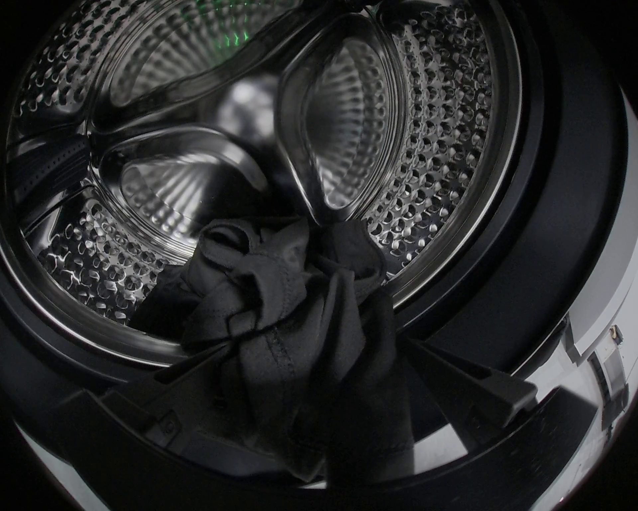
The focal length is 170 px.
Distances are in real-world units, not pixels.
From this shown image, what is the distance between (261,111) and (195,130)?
0.084 m

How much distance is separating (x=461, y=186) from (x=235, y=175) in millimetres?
305

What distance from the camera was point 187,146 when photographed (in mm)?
163

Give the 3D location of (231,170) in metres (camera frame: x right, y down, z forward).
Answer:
(-0.118, -0.115, 0.204)

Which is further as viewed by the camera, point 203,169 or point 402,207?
point 402,207

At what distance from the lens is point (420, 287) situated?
107 millimetres

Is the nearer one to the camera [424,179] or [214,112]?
[214,112]

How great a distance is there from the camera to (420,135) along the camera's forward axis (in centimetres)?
22.0

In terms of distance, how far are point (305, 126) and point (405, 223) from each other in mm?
206

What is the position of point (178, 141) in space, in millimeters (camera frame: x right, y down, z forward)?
(-176, -144, 155)

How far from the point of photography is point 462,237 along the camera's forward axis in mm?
95

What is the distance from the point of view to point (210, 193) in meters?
0.215

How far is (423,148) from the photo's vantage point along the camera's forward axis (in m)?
0.222

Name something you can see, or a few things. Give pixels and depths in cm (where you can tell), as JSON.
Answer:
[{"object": "black garment", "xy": [285, 313]}, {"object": "drum", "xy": [432, 132], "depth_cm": 19.7}, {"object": "dark door seal", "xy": [558, 199]}]

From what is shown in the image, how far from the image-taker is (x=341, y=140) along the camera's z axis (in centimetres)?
25.1

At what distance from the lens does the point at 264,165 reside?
0.215 metres

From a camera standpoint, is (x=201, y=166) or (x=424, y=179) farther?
(x=424, y=179)

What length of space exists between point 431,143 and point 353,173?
143mm
